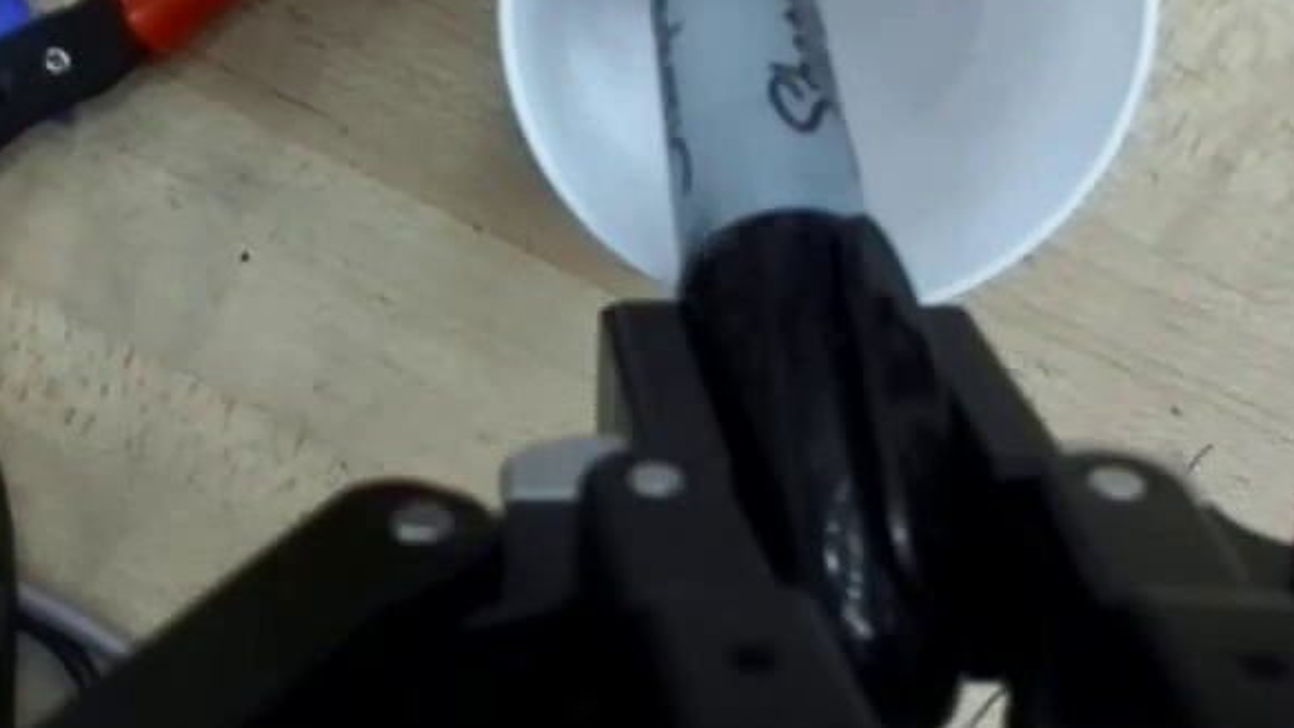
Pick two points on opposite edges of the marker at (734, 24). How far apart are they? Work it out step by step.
True size ≈ 1.9 cm
Edge pixels: (653, 33), (819, 15)
Size in pixels = √((819 − 653)² + (33 − 15)²) = 167 px
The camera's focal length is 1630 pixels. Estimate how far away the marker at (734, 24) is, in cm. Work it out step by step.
Depth = focal length × true size ÷ size in pixels = 1630 × 1.9 ÷ 167 = 18.5 cm
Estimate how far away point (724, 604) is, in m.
0.10
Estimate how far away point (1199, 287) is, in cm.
26.3
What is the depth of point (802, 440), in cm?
14.4
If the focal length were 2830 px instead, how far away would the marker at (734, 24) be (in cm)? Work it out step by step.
Depth = focal length × true size ÷ size in pixels = 2830 × 1.9 ÷ 167 = 32.2 cm
